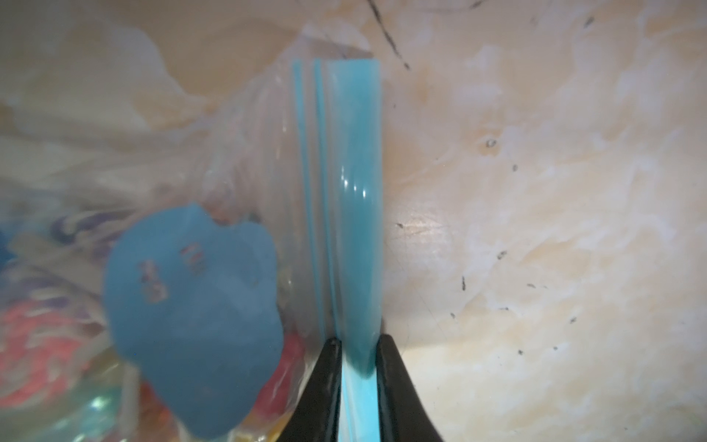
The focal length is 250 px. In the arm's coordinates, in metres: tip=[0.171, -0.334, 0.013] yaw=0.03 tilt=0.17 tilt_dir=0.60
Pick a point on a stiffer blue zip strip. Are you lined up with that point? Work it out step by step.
Stiffer blue zip strip: at (356, 190)
Spot straight below the gripper: (355, 353)
Error right in the image: about 0.001 m
Error up in the image: about 0.061 m
Image right, in the arm's axes = (cos(yaw), sin(yaw)) = (cos(0.03), sin(0.03)) = (1.000, 0.030)
Image up, in the arm's axes = (-sin(yaw), cos(yaw)) = (-0.030, 1.000)
Move = error right * image right + error up * image up = 0.001 * (1.000, 0.030) + 0.061 * (-0.030, 1.000) = (-0.001, 0.061) m
Goal = tip + move = (0.171, -0.334) + (-0.001, 0.061) = (0.170, -0.273) m
Distance to move = sqrt((-0.001)^2 + 0.061^2) = 0.061 m
Lined up (within 0.02 m)? 0.061 >= 0.02, so no
